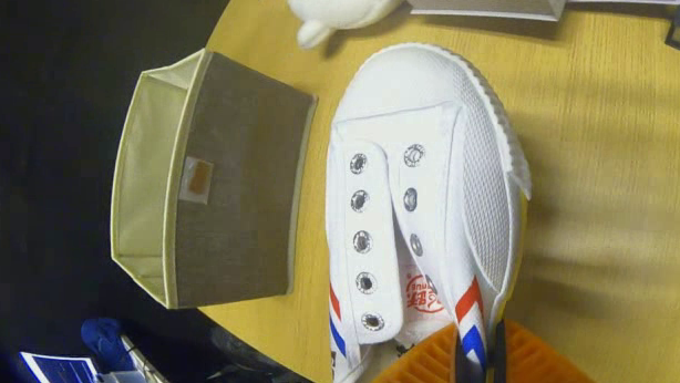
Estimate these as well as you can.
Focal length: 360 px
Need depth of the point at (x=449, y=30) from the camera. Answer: 34.8 centimeters
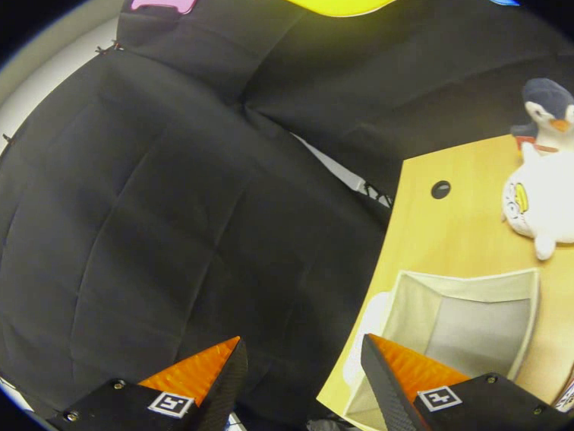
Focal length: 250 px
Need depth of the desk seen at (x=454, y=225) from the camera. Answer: 45.2 centimeters
